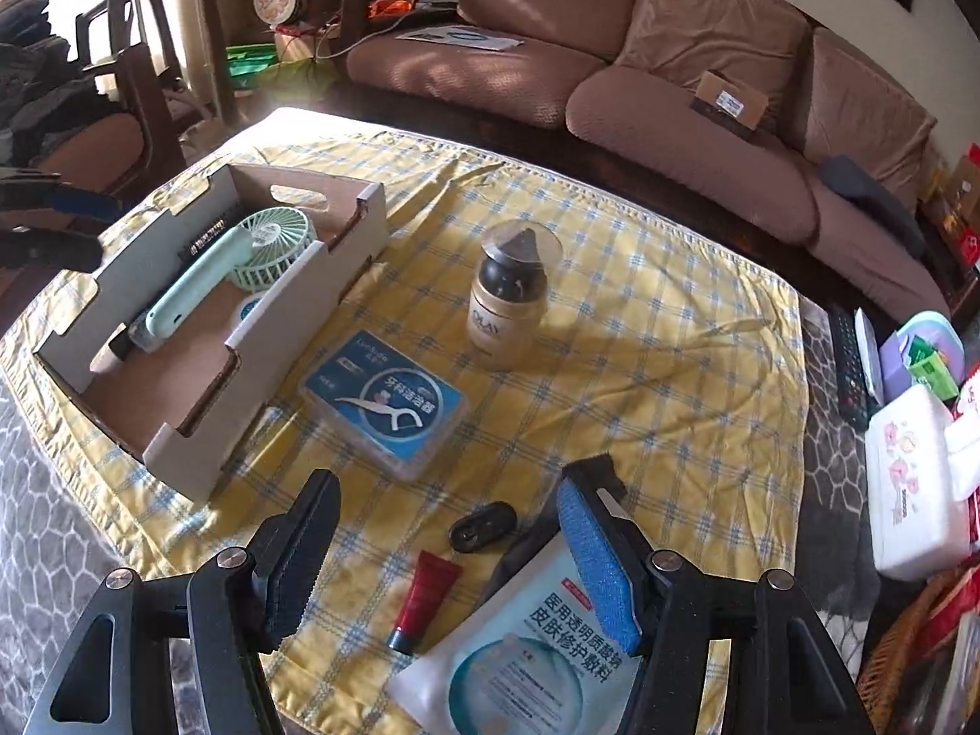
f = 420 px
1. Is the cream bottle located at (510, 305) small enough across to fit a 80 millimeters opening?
yes
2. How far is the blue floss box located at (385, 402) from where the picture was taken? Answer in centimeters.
I'd estimate 23.0 centimeters.
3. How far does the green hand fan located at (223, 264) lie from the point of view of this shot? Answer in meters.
Maybe 0.263 meters.
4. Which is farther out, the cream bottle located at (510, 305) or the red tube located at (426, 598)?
I'd go with the cream bottle.
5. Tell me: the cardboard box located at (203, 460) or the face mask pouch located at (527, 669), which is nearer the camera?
The face mask pouch is closer.
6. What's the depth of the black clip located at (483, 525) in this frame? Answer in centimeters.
Approximately 21.5 centimeters.
